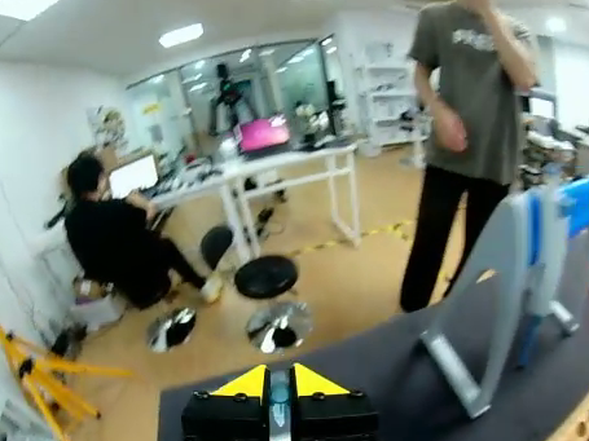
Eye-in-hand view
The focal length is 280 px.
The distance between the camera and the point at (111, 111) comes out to 12 ft.
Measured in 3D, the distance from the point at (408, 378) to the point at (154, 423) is 4 ft.
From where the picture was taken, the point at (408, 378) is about 1 ft away.
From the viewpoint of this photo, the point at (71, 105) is 8 ft away.
